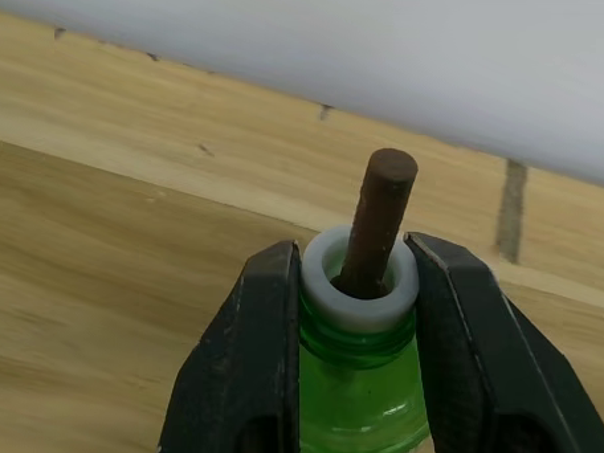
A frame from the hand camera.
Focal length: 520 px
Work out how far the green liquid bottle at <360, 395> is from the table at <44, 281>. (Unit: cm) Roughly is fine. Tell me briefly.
About 11 centimetres, straight-line.

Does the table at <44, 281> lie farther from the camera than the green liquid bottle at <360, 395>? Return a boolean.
True

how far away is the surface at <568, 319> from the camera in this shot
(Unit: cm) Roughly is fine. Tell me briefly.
About 17 centimetres.

